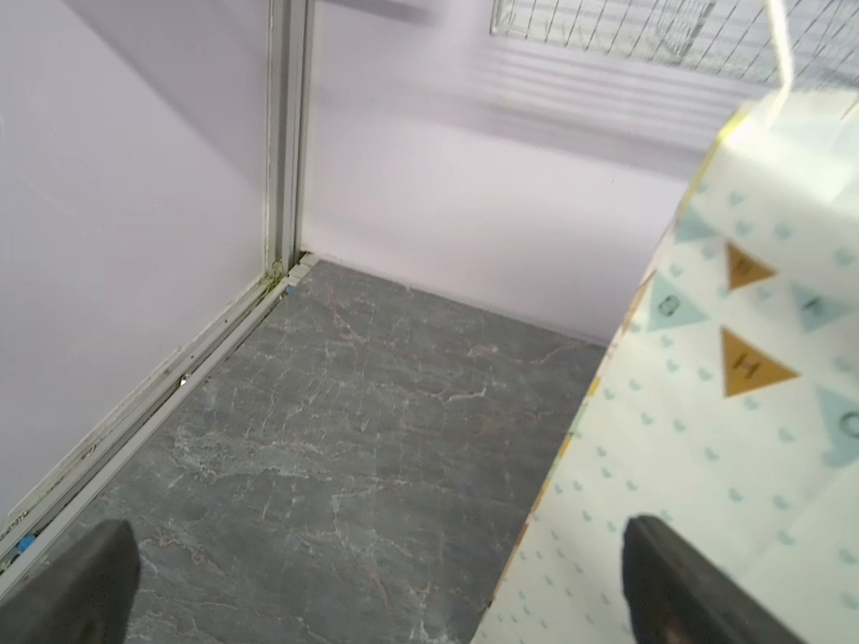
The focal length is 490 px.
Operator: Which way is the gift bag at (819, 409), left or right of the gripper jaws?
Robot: right
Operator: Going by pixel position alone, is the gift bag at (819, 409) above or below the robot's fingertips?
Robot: above
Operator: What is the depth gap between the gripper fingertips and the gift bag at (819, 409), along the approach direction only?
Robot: 2.4 cm
